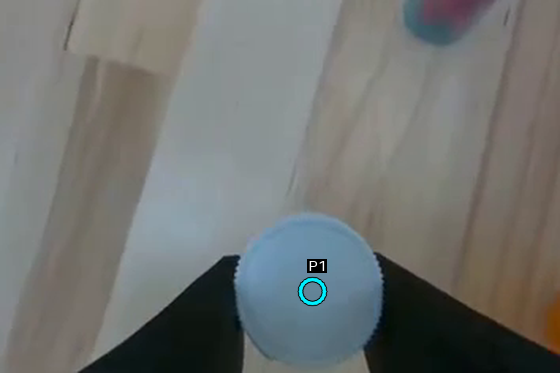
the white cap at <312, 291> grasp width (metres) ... 0.025
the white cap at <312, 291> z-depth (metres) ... 0.090
